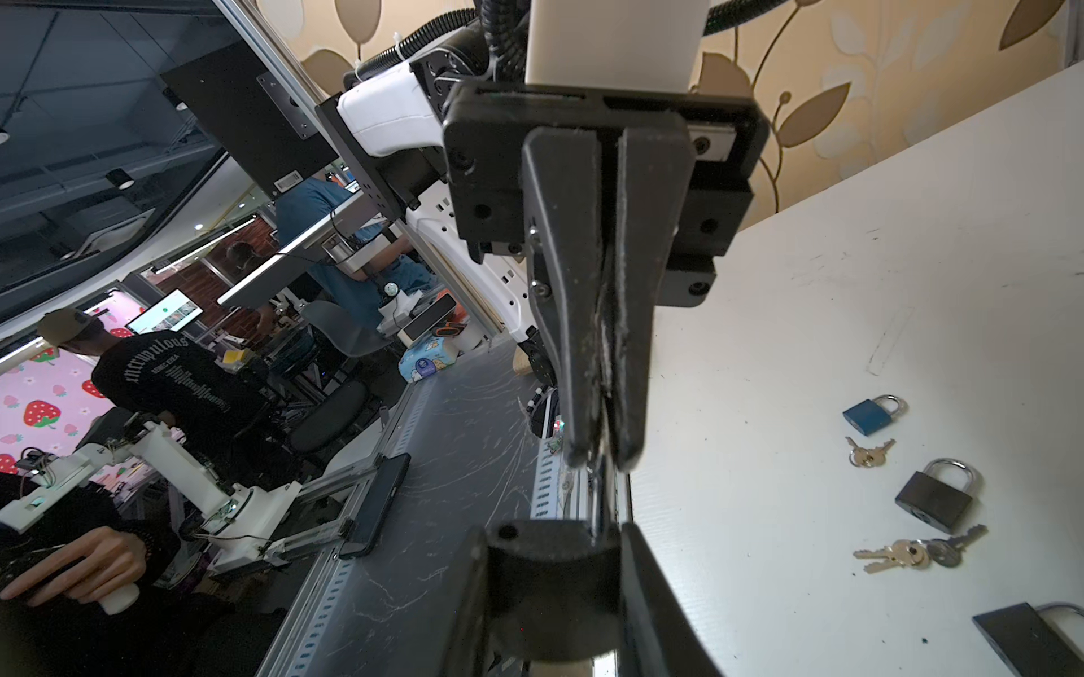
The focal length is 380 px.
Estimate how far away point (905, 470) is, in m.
0.30
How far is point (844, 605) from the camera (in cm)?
26.4
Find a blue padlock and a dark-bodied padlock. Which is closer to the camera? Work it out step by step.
Blue padlock: pixel (867, 414), depth ≈ 33.6 cm
Dark-bodied padlock: pixel (935, 501), depth ≈ 26.8 cm
Depths: 26.8 < 33.6
Closer: dark-bodied padlock
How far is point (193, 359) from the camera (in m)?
2.10
